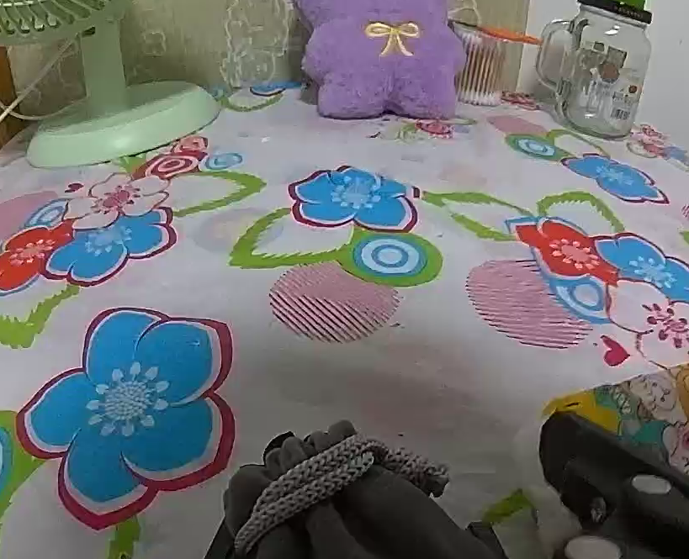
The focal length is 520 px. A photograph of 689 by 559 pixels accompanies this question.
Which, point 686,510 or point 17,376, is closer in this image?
point 686,510

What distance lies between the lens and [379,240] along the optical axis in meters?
0.260

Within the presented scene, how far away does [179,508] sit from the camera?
0.138 m

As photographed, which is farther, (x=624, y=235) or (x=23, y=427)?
(x=624, y=235)

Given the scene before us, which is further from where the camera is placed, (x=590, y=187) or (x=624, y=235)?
(x=590, y=187)

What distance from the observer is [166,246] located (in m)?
0.256

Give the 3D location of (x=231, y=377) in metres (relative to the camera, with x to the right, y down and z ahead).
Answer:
(-0.041, 0.035, 0.182)

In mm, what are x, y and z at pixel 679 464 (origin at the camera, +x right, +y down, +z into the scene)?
(92, 46, 114)

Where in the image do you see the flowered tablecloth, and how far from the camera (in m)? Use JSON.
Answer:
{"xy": [348, 348], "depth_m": 0.195}

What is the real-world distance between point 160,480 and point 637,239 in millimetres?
291

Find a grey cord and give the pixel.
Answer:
(315, 474)

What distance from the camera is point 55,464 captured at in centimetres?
14.8

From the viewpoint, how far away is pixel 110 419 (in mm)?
164

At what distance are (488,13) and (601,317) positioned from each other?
1.436ft

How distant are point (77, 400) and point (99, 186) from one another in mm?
202

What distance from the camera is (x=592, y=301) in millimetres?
228

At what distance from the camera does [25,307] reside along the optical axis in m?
0.217

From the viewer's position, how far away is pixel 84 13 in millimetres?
287

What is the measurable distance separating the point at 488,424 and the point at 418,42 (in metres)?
0.345
